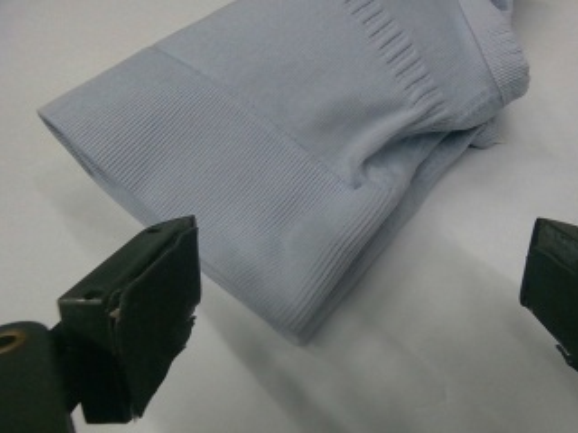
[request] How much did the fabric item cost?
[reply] Can't tell from the photo
[request] I'd like to know which is nearer the camera: the surface at x=522, y=91 or the surface at x=179, y=399.
[reply] the surface at x=179, y=399
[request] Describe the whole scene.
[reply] A pale blue-grey knitted item with ribbed bands lies folded on a plain white surface. Dark gripper jaws come into view at the lower left and on the right edge.
[request] I need to know if the point @ x=300, y=154 is closer than 0.4 metres to the camera. (Y/N)
[reply] Y
[request] the depth at the surface at x=163, y=112?
[reply] 0.161 metres
[request] Say which is nearer to the lens: the surface at x=251, y=363 or the surface at x=51, y=282.
[reply] the surface at x=251, y=363
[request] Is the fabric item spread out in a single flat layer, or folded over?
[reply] Folded over
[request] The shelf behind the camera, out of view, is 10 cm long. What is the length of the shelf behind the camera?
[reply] 10 cm
